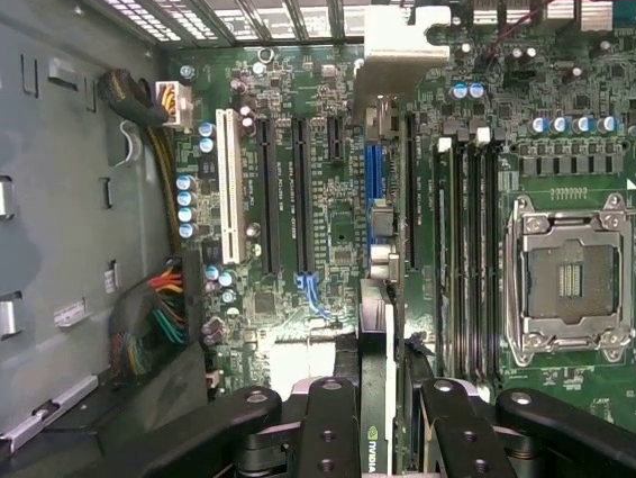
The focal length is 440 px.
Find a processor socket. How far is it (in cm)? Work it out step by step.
Location: (568, 259)
Edge pixels: (566, 212), (569, 350)
Span in the image = √((569 - 566)² + (350 - 212)²) = 138 px
True span ≈ 8.3 cm
Depth = focal length × true span / span in the image = 440 × 8.3 / 138 = 26.5 cm
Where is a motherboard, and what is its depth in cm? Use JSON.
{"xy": [543, 283], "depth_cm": 26.2}
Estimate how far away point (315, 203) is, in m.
0.26
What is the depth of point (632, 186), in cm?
26.0
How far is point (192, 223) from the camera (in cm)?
25.7
